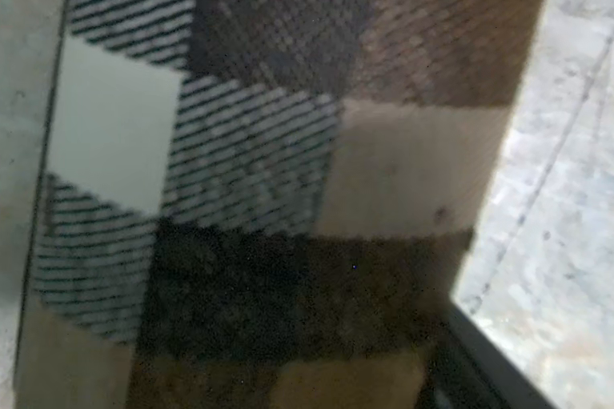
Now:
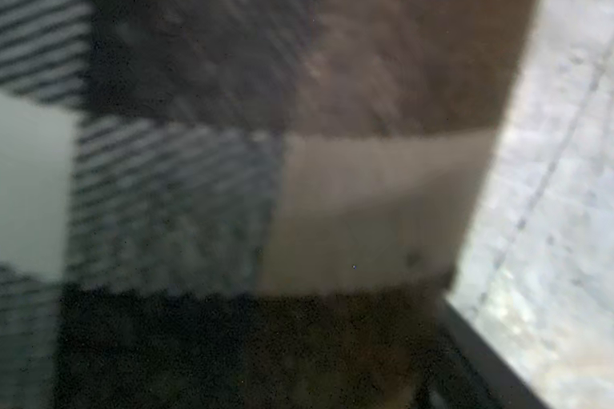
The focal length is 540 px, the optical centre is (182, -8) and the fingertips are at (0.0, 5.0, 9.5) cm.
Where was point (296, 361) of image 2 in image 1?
[342, 298]
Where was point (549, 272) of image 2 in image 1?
[545, 266]
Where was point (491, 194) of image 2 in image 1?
[496, 190]
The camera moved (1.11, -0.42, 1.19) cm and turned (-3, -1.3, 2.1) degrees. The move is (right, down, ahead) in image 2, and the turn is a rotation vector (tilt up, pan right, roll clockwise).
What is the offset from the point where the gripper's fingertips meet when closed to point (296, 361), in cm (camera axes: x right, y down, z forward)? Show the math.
In image 1: (342, 298)
Lens distortion: small
Without the rotation = (342, 298) rotated by (3, 1.3, -2.1) degrees = (361, 258)
Disparity in y = 258 - 361 = -103 px
Pixels from centre = 258 - (-8) = 266 px
Depth = (focal length * move down - pixels from centre * move ahead) / disparity = (540 * (-0.42) - 266 * 1.19) / (-103) = (-226.8 - 316.54) / (-103) = -543.34 / (-103) = 5.3 cm
Right of the camera ≈ 1.1 cm
Down from the camera ≈ 3.4 cm
From the fingertips = (right, down, depth) - fingertips = (1.1, 3.4, 5.3) - (0.0, 5.0, 9.5) = (1.1, -1.6, -4.2) cm
Between the fingers? no
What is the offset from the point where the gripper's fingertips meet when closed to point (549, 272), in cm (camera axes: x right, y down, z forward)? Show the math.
In image 1: (545, 266)
Lens distortion: small
Without the rotation = (545, 266) rotated by (3, 1.3, -2.1) degrees = (563, 222)
Disparity in y = 222 - 272 = -50 px
Pixels from centre = 222 - (-8) = 230 px
Depth = (focal length * move down - pixels from centre * move ahead) / disparity = (540 * (-0.42) - 230 * 1.19) / (-50) = (-226.8 - 273.7) / (-50) = -500.5 / (-50) = 10.0 cm
Right of the camera ≈ 6.8 cm
Down from the camera ≈ 4.9 cm
From the fingertips = (right, down, depth) - fingertips = (6.8, 4.9, 10.0) - (0.0, 5.0, 9.5) = (6.8, -0.1, 0.5) cm
Between the fingers? no
